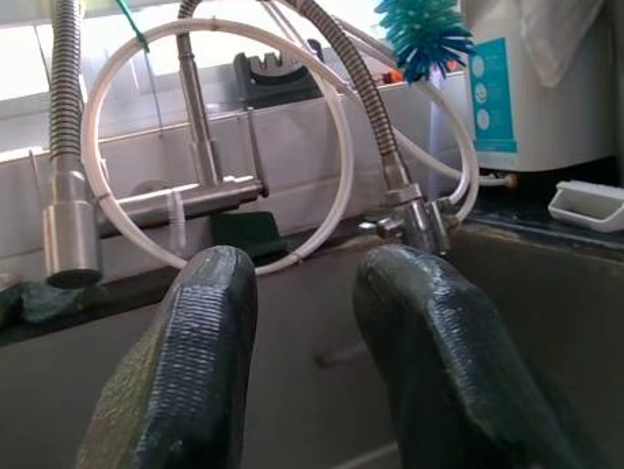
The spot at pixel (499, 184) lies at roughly 20.8 in from the camera.
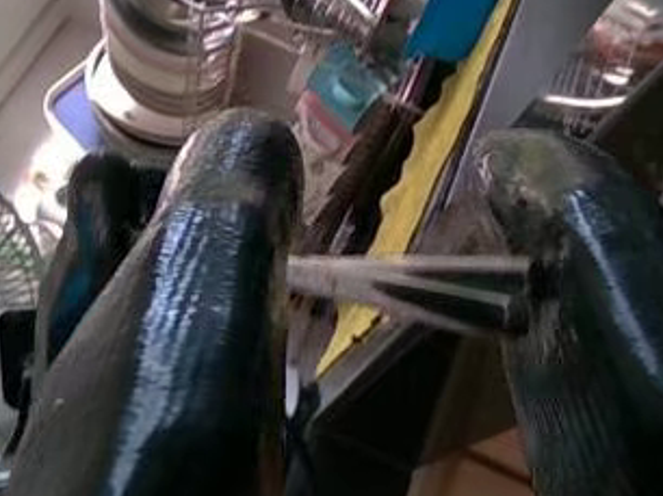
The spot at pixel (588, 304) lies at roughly 2.7 in from the camera.
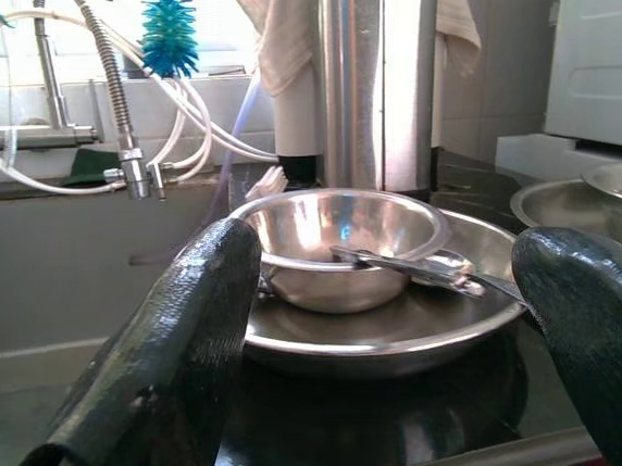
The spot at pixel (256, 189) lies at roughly 17.2 in from the camera.
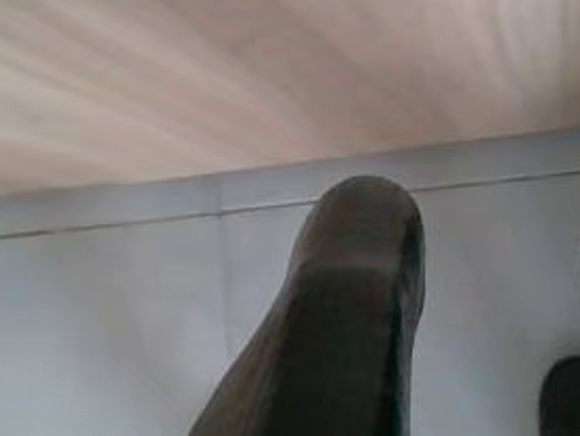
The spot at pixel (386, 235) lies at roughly 3.2 in from the camera.
